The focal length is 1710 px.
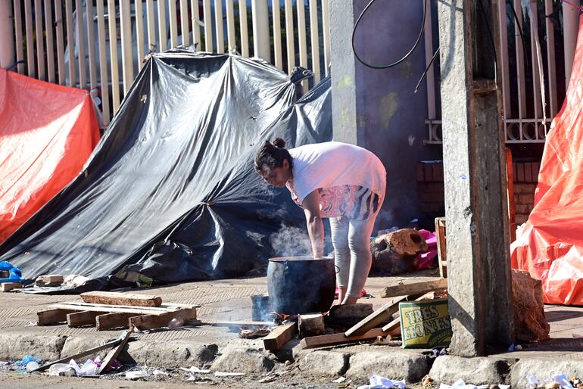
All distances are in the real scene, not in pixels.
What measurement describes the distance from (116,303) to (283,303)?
2215 mm

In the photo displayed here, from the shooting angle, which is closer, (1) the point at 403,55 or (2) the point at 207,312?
(2) the point at 207,312

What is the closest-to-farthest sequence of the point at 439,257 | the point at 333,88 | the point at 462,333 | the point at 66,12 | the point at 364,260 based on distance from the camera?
the point at 462,333
the point at 364,260
the point at 439,257
the point at 333,88
the point at 66,12

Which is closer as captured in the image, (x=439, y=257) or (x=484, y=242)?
(x=484, y=242)

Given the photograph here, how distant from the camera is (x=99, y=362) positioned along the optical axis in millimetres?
11311

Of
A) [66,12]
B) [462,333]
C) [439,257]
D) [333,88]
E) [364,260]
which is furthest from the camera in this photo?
[66,12]

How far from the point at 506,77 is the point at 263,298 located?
635 centimetres

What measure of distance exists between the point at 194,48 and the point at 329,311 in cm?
1115

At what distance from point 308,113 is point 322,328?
821cm

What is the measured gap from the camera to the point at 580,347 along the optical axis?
9680mm

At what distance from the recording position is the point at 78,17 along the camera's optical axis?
24446 millimetres

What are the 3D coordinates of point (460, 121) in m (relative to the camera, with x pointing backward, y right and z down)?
(-9.60, 0.95, -0.41)

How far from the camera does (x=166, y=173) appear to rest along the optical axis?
20.1m

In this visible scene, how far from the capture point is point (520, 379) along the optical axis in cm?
901

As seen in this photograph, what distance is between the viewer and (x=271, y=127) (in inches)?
752

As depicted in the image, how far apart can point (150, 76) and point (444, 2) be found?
42.1ft

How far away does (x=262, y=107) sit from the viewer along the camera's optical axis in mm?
19761

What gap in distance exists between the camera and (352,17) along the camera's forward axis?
18012mm

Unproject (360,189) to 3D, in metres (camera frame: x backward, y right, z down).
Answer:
(-12.19, 0.49, -0.04)

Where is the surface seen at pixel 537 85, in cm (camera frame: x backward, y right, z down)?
(-1736, 250, -110)

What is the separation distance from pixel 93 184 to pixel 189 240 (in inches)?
138

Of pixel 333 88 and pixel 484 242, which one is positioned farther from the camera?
pixel 333 88

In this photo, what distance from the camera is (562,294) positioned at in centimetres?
1285
